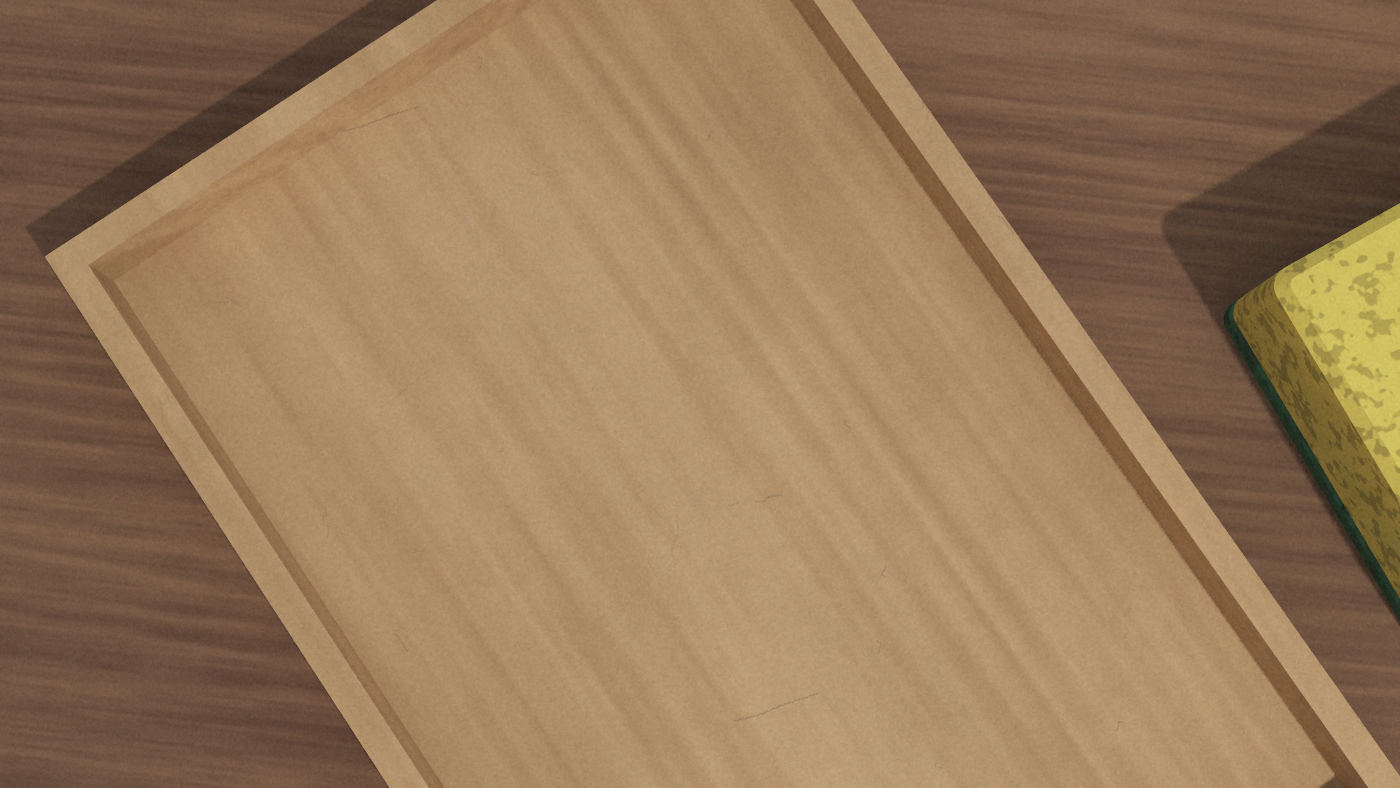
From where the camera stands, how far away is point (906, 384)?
14.40 inches

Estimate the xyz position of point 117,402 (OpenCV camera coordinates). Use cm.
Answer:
(-9.9, 0.1, 37.0)

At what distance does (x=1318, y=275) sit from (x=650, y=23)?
0.12 metres

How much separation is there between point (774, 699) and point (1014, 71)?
11.5cm

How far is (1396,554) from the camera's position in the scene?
1.134ft

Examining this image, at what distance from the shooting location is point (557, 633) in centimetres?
36.1

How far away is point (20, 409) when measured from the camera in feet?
1.21

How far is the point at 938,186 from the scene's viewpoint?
14.12 inches

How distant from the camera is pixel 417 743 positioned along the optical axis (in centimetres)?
35.9

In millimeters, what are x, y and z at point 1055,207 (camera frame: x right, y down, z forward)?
(61, -32, 372)

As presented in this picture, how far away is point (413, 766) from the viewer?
1.129 ft

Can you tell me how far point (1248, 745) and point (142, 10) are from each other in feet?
0.74

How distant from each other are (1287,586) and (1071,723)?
1.71 inches

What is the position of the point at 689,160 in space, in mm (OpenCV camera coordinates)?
(-2, -40, 371)

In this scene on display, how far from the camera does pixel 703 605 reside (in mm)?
362

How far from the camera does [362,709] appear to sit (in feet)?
1.13

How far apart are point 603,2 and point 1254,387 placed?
129mm

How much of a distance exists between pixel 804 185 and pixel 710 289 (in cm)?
2.4
